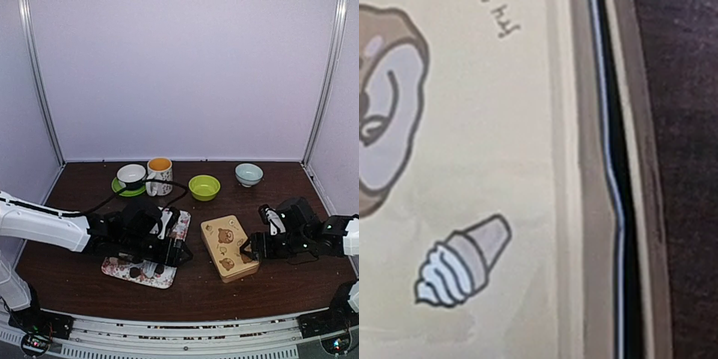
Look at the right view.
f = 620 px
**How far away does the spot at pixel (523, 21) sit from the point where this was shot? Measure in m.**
Close to 0.12 metres.

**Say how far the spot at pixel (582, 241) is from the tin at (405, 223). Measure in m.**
0.04 metres or so.

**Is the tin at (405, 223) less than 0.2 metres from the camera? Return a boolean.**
True

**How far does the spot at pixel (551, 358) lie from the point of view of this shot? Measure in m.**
The spot at pixel (551, 358) sits about 0.11 metres away.

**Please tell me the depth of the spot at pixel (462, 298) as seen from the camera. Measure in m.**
I'd say 0.12 metres.

